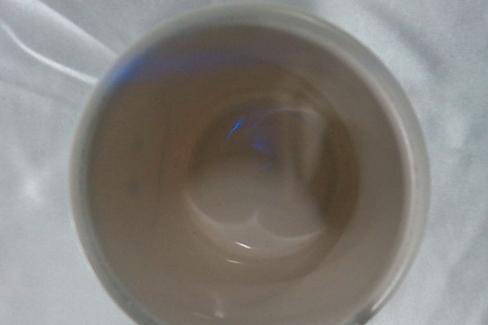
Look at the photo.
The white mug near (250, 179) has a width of 20 centimeters.
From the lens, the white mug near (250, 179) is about 17 centimeters away.
